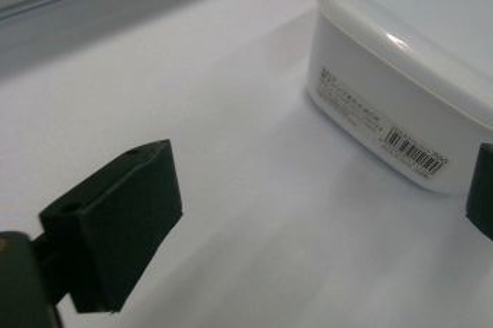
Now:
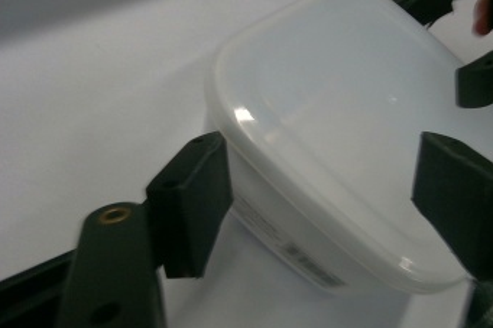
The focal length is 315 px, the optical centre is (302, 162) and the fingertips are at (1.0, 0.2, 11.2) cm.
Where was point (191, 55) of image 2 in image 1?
[297, 12]
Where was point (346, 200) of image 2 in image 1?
[451, 63]
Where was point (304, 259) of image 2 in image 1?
[405, 144]
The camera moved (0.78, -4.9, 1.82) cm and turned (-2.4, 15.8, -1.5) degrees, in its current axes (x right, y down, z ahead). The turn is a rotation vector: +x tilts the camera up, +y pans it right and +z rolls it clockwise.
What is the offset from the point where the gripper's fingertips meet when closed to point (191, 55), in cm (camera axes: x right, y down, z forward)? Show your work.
Same point in image 1: (297, 12)
Lens distortion: small
With the camera's turn undone = (297, 12) rotated by (2.4, -15.8, 1.5) degrees = (211, -13)
Shift in y = -13 − 55 = -68 px
Pixels from centre = -13 − 162 = -175 px
Depth = (focal length × move down − pixels from centre × move ahead) / shift = (315 × (-4.9) − (-175) × 1.82) / (-68) = (-1543.5 − (-318.5)) / (-68) = -1225 / (-68) = 18.0 cm
Right of the camera = (x − centre x) × depth / focal length = (191 − 302) × 18.0 / 315 = -6.3 cm
Down from the camera = (y − centre y) × depth / focal length = (55 − 162) × 18.0 / 315 = -6.1 cm
Offset = (right, down, depth) − fingertips = (-6.3, -6.1, 18.0) − (1.0, 0.2, 11.2) = (-7.3, -6.3, 6.8) cm
Would the fingertips close on that exact spot? no
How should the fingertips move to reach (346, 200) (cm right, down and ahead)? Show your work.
Same point in image 1: (451, 63)
Lens distortion: small
With the camera's turn undone = (451, 63) rotated by (2.4, -15.8, 1.5) degrees = (358, 60)
Shift in y = 60 − 200 = -140 px
Pixels from centre = 60 − 162 = -102 px
Depth = (focal length × move down − pixels from centre × move ahead) / shift = (315 × (-4.9) − (-102) × 1.82) / (-140) = (-1543.5 − (-185.64)) / (-140) = -1357.86 / (-140) = 9.7 cm
Right of the camera = (x − centre x) × depth / focal length = (346 − 302) × 9.7 / 315 = 1.4 cm
Down from the camera = (y − centre y) × depth / focal length = (200 − 162) × 9.7 / 315 = 1.2 cm
Offset = (right, down, depth) − fingertips = (1.4, 1.2, 9.7) − (1.0, 0.2, 11.2) = (0.4, 1.0, -1.5) cm
Would the fingertips close on that exact spot? yes
